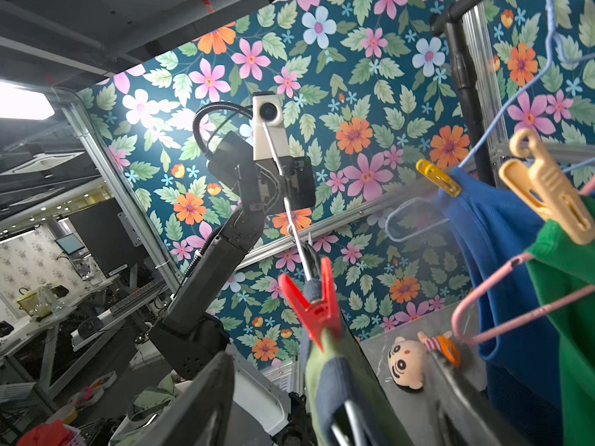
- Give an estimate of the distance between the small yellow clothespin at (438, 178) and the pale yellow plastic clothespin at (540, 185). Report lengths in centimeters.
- 13.3 cm
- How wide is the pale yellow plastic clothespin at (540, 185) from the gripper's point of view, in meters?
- 0.027 m
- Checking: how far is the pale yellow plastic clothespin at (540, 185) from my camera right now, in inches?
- 5.3 in
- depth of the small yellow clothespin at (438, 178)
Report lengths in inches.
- 10.5 in
